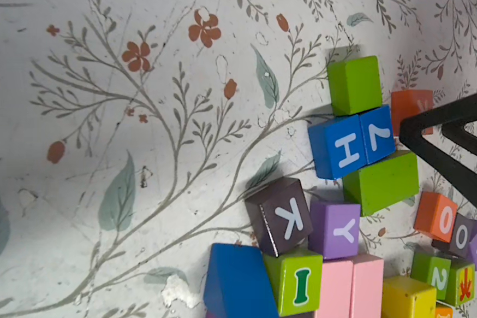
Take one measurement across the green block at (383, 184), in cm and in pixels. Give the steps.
Actual size ≈ 3.0 cm
Edges: (375, 164), (392, 204)
Size in the image = √((392 - 375)² + (204 - 164)²) = 43 px
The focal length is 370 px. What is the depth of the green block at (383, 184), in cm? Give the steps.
Distance from the camera = focal length × actual size / size in the image = 370 × 3.0 / 43 = 25.8 cm
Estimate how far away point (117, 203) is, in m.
0.16
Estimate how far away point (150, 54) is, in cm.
16.9
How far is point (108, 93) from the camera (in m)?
0.16
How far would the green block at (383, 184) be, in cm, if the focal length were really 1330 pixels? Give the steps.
Distance from the camera = focal length × actual size / size in the image = 1330 × 3.0 / 43 = 92.8 cm
